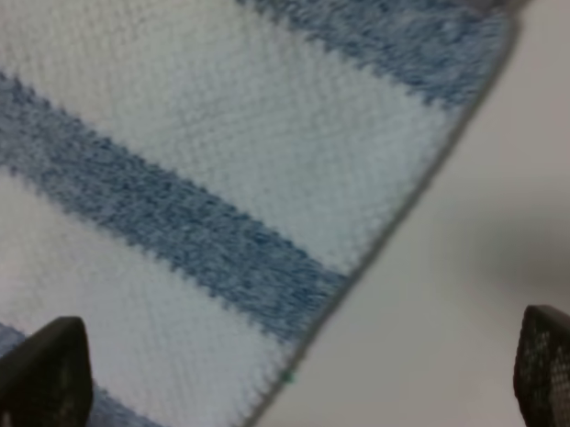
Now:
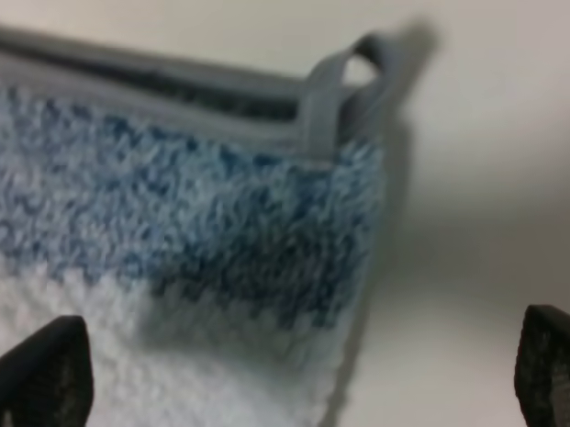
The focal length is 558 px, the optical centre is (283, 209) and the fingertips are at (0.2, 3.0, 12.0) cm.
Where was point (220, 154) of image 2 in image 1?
out of view
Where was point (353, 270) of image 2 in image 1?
[473, 83]
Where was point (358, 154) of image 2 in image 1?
[500, 14]
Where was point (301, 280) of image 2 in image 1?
[443, 79]
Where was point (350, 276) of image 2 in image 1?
[470, 86]
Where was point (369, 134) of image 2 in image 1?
[507, 8]
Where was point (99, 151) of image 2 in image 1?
out of view
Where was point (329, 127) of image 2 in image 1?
out of view
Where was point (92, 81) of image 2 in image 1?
out of view
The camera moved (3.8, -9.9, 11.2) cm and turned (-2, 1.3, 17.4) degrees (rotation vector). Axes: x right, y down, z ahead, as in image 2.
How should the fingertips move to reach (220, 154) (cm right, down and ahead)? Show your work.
Same point in image 1: out of view, so can't triangulate
Depth ≈ 12.3 cm
Right of the camera = (x - centre x) × depth / focal length = (220 - 283) × 12.3 / 558 = -1.4 cm
Down from the camera = (y - centre y) × depth / focal length = (154 - 209) × 12.3 / 558 = -1.2 cm
Offset = (right, down, depth) - fingertips = (-1.4, -1.2, 12.3) - (0.2, 3.0, 12.0) = (-1.6, -4.2, 0.3) cm
If I closed now, would that point be between the fingertips? no
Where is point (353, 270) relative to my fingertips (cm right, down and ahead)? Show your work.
Same point in image 1: (473, 83)
Lens distortion: small
Without the rotation = (473, 83) rotated by (2, -1.3, -17.4) degrees = (412, 14)
Disparity in y = 14 - 270 = -256 px
Pixels from centre = 14 - 209 = -195 px
Depth = (focal length × move down - pixels from centre × move ahead) / disparity = (558 × (-9.9) - (-195) × 11.2) / (-256) = (-5524.2 - (-2184)) / (-256) = -3340.2 / (-256) = 13.0 cm
Right of the camera = (x - centre x) × depth / focal length = (353 - 283) × 13.0 / 558 = 1.6 cm
Down from the camera = (y - centre y) × depth / focal length = (270 - 209) × 13.0 / 558 = 1.4 cm
Offset = (right, down, depth) - fingertips = (1.6, 1.4, 13.0) - (0.2, 3.0, 12.0) = (1.4, -1.6, 1.0) cm
If I closed now, would that point be between the fingertips? maybe
